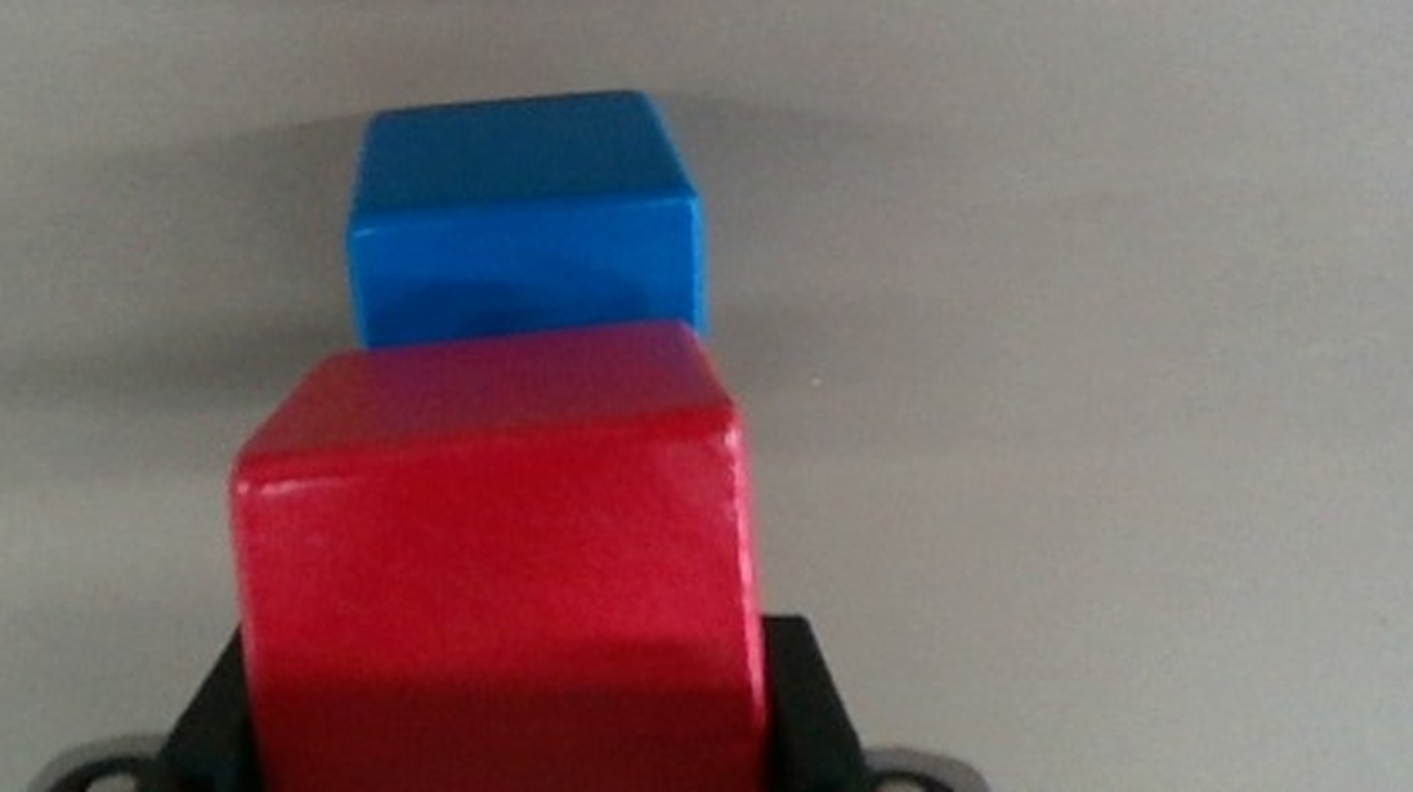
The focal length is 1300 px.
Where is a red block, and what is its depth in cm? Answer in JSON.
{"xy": [495, 531], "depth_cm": 12.6}
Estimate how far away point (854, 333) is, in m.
0.247
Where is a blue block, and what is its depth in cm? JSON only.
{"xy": [531, 213], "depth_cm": 18.1}
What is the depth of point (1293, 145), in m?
0.244
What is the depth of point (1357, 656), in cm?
29.5
